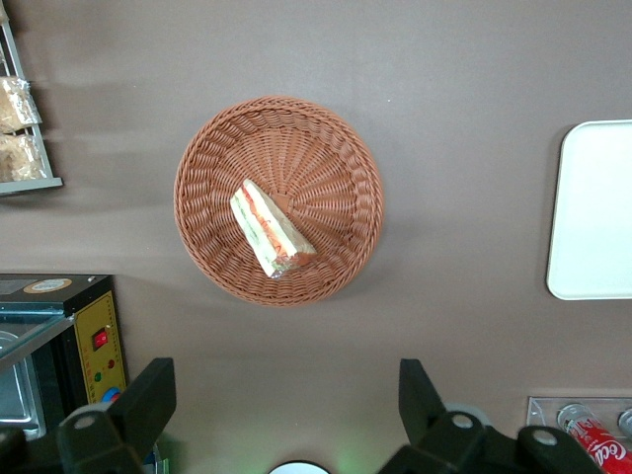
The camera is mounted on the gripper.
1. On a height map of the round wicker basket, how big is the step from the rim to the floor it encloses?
4.3cm
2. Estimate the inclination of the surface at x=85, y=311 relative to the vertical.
2°
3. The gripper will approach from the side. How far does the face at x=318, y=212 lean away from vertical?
88°
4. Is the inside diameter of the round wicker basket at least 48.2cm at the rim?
No
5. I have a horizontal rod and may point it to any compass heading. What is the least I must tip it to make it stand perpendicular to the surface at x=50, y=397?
80°
